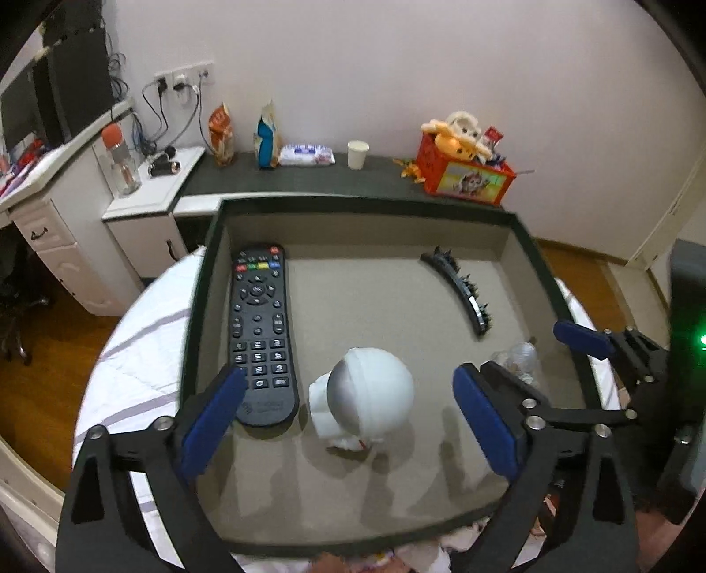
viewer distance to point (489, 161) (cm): 81.3
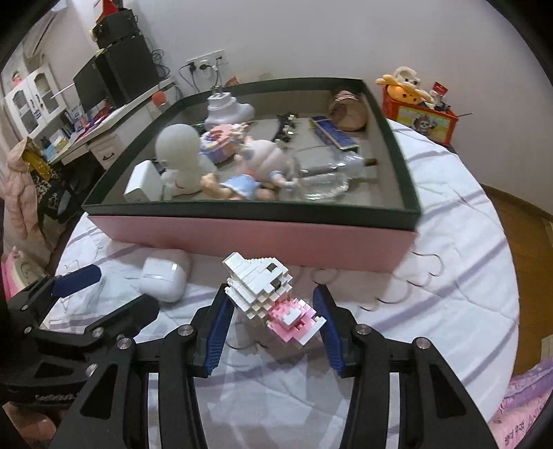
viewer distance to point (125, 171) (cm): 20.3
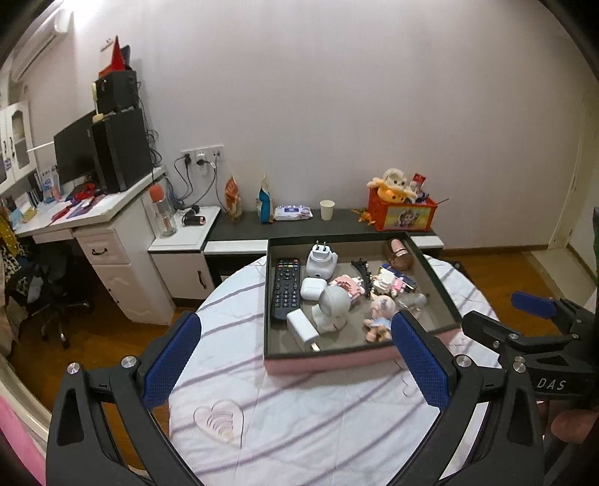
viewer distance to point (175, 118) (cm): 95.4
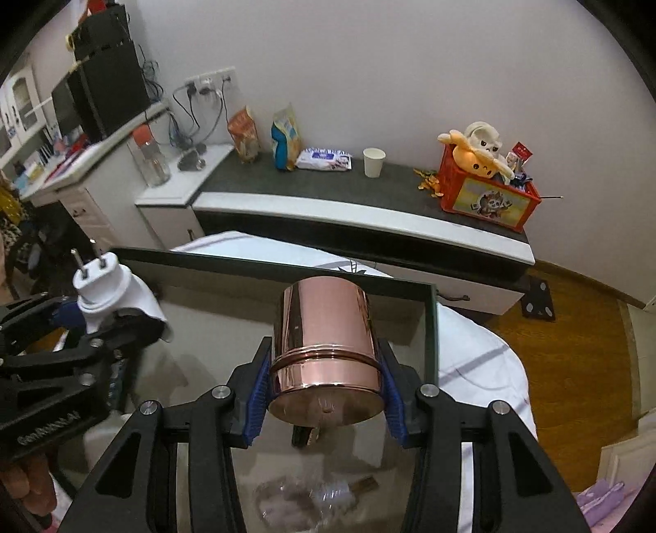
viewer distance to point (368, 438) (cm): 14.5
